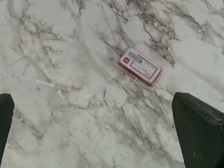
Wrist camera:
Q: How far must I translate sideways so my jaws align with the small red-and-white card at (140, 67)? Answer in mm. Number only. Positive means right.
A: 72
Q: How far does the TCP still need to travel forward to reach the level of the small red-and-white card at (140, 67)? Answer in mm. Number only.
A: 217
